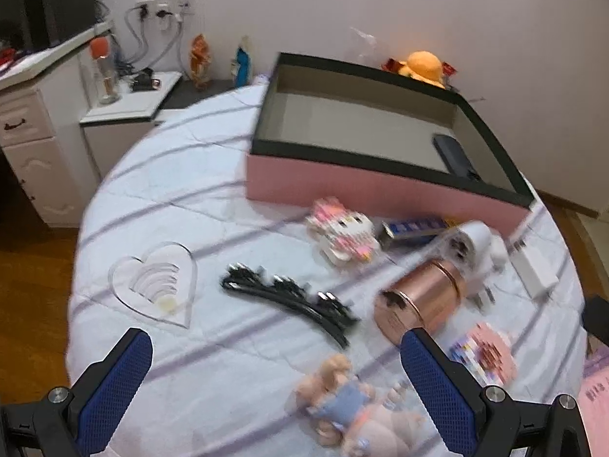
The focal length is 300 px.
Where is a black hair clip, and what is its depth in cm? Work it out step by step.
Pixel: (325, 309)
Edge pixels: (229, 266), (350, 327)
Span in the image = sqrt((350 - 229)^2 + (327 - 266)^2) = 136 px
True span ≈ 8.9 cm
Distance from the camera = focal length * true span / span in the image = 300 * 8.9 / 136 = 19.6 cm
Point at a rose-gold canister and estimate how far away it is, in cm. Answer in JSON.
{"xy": [428, 295], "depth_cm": 16.3}
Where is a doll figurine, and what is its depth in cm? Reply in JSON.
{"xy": [374, 434], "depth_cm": 12.2}
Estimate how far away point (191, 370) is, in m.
0.164
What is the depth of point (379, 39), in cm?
94.2
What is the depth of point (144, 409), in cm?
14.6
